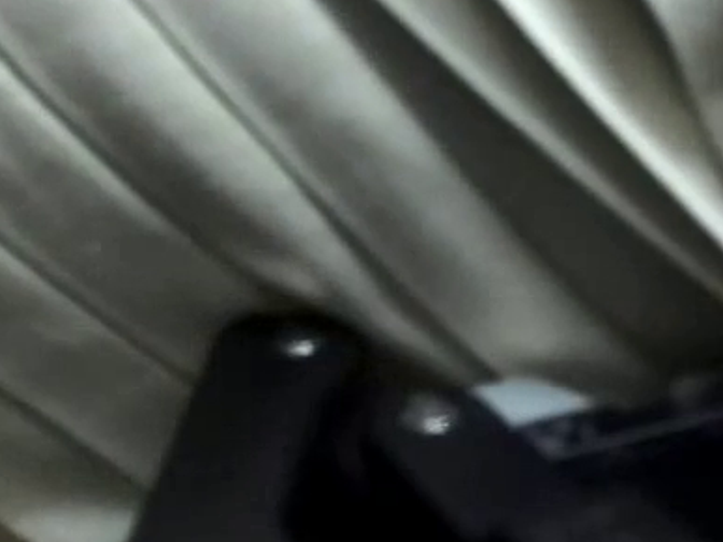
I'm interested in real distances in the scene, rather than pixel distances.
Input: Point 79,410 and point 182,234: distance?
Output: Looks like 2.1 cm.
Input: Guess how far point 690,258 is from the lens.
Output: I'd estimate 11.4 cm.
Input: Roughly how far is point 690,258 from point 376,365 in the actual scene?
Output: I'd say 3.0 cm.
Input: From this vantage point, how far off is point 79,410?
Output: That's 13.0 cm.
Input: Estimate the camera's range to point 376,365.
Output: The camera is 12.4 cm from point 376,365.
